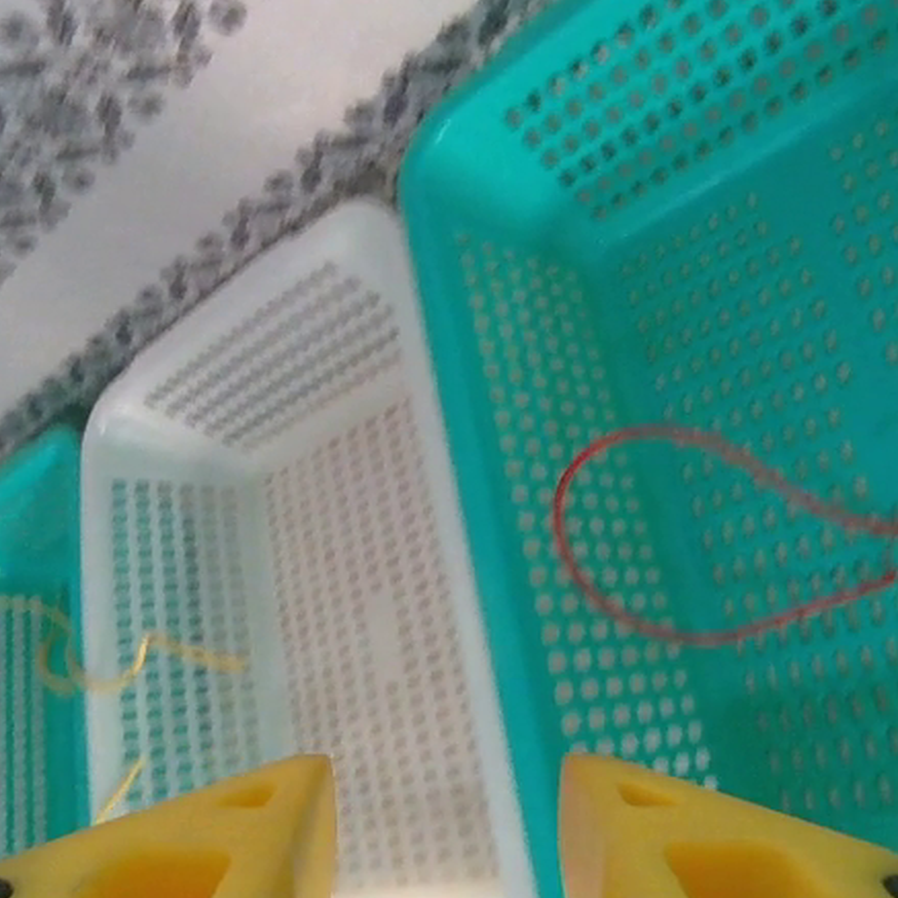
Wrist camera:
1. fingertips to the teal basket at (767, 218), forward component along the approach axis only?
294 mm.
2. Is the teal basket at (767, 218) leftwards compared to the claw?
No.
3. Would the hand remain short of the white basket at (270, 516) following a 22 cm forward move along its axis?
Yes.
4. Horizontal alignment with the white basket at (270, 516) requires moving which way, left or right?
Left.
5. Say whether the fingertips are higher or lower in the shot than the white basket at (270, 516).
Lower.
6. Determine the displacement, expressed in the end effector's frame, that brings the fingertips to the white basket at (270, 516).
Left: 110 mm, down: 170 mm and forward: 393 mm.
